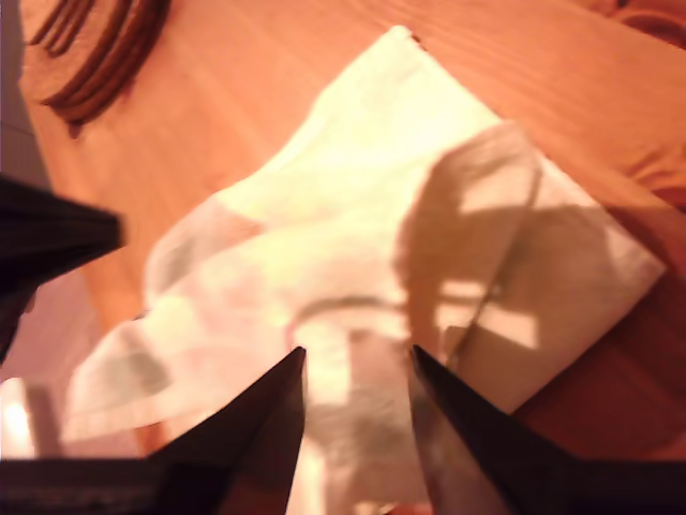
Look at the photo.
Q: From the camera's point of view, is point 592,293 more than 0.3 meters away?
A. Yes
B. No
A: B. No
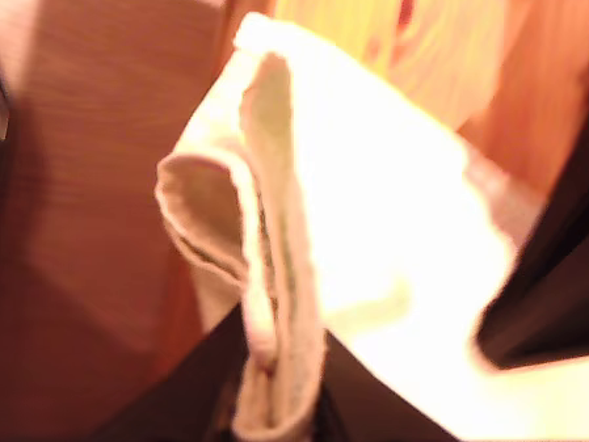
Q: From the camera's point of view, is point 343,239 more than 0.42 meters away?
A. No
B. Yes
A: A. No
